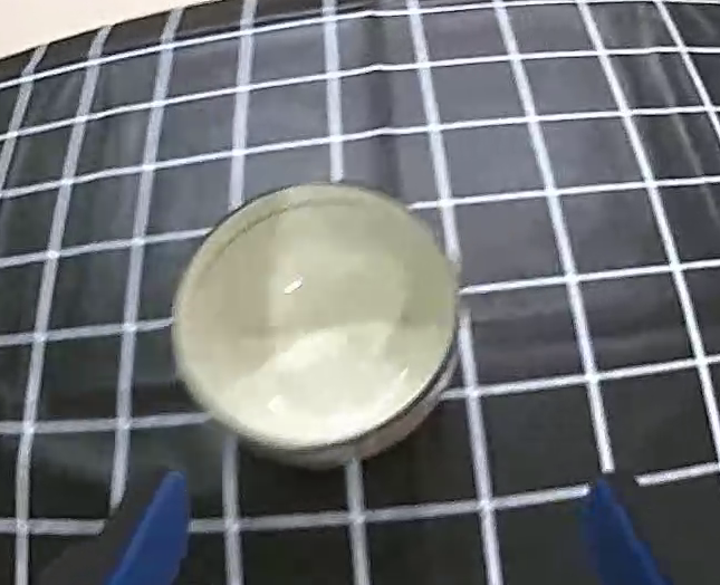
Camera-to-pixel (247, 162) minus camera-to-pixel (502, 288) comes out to 48 millimeters.
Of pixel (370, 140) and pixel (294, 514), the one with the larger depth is pixel (370, 140).
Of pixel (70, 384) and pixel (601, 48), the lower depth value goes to pixel (70, 384).
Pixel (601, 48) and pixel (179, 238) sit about 253 millimeters from each other.
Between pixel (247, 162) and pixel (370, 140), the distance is 64 millimeters.
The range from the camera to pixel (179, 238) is 327 millimeters.
